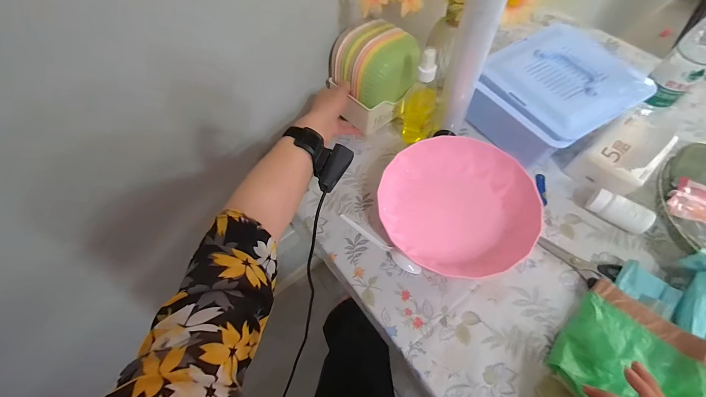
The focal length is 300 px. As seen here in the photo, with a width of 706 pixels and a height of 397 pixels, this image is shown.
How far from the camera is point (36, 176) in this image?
0.997 ft

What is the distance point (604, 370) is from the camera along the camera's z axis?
372 millimetres

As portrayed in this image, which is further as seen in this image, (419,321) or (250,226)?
(419,321)

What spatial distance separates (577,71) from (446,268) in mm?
389

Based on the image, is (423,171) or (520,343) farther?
(423,171)

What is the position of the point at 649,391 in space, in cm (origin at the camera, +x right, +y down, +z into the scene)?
(29.5, 19.2, 29.7)

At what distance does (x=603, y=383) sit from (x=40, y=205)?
2.328 ft

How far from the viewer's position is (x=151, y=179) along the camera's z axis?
49.1 centimetres

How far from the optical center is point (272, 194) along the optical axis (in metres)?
0.37

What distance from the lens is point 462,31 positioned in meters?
0.41

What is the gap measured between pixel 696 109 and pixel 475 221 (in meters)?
0.52

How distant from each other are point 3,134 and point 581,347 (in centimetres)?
62.4

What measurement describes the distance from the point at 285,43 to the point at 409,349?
0.51 metres

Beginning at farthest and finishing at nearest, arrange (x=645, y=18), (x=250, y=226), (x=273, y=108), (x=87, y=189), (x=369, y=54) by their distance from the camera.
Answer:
1. (x=645, y=18)
2. (x=273, y=108)
3. (x=369, y=54)
4. (x=87, y=189)
5. (x=250, y=226)

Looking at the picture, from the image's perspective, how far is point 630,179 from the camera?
0.46 m

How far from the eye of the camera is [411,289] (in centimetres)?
45.6

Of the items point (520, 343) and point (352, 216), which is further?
point (352, 216)

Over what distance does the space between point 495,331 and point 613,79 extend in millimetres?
441

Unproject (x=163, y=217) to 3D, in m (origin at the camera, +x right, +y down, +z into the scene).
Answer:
(-0.365, 0.037, 0.576)

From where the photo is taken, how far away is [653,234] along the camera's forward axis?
46.8 centimetres

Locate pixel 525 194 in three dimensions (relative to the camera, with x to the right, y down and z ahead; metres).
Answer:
(0.270, -0.006, 0.468)

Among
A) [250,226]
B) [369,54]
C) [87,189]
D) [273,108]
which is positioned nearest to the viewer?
[250,226]

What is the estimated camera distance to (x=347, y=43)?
1.651ft
